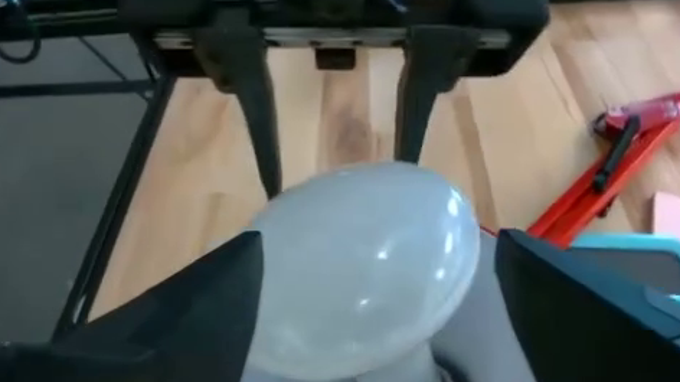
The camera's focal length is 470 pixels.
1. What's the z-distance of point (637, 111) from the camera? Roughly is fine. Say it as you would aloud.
Thirty-seven centimetres.
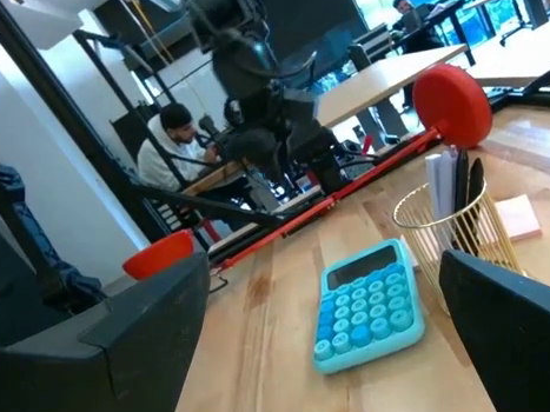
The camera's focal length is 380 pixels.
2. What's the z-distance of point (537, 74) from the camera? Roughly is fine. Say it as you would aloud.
Seventy-five centimetres.
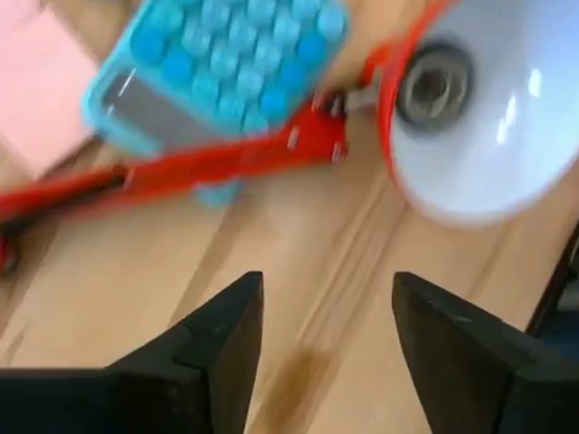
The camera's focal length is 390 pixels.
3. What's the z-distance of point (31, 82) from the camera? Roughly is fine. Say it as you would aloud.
Twenty-four centimetres.
